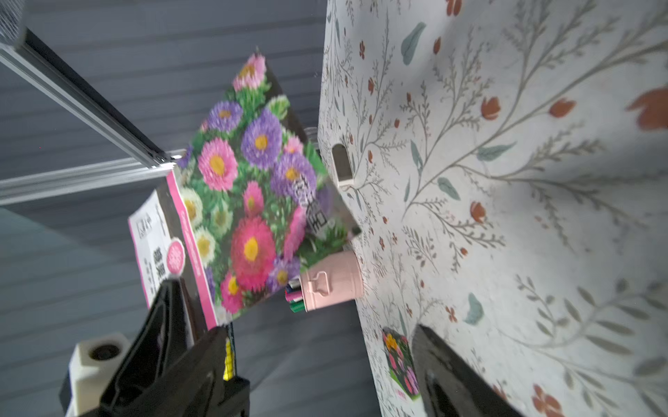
Of the pair point (465, 153) and point (583, 272), the one farther out is point (465, 153).
The camera sees point (460, 241) at a depth of 156 mm.
A string stretched from point (100, 367) to point (583, 272) would measure 273 mm.
In the real scene, point (465, 153) and point (413, 31) are separated by 95 mm, point to point.
From the lens, point (100, 367) is about 158 mm away.
The camera sees point (56, 151) at a depth of 549 mm.
The direct distance between point (56, 151) and point (200, 287) works out to 700 mm.
